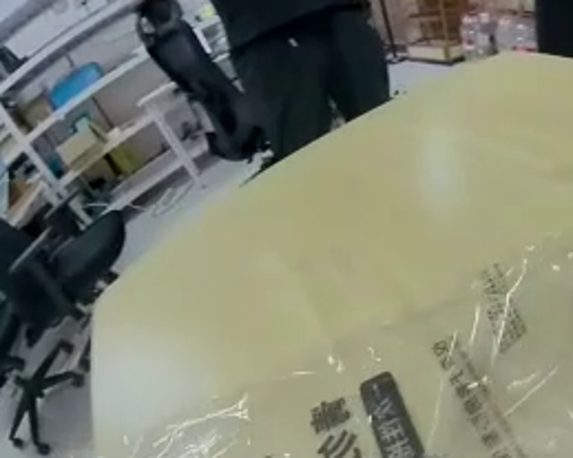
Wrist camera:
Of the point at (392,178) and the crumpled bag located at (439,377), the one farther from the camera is the point at (392,178).
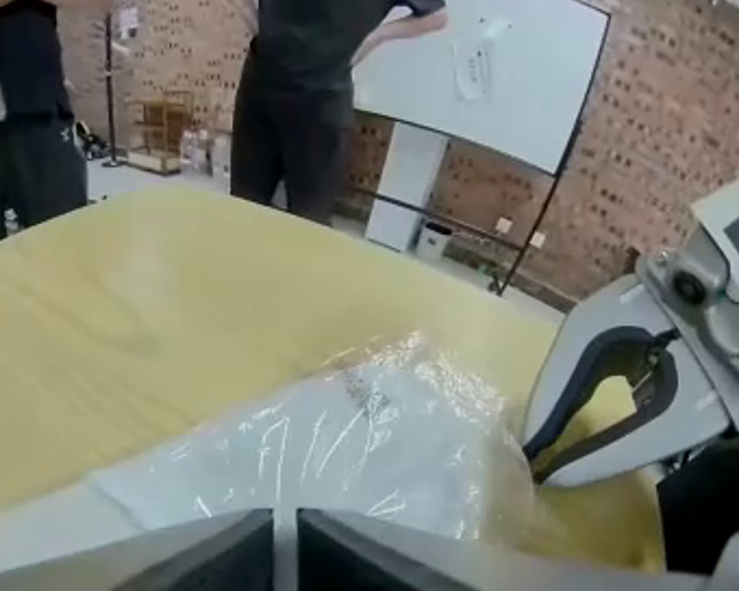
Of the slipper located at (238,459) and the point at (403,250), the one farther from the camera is the point at (403,250).
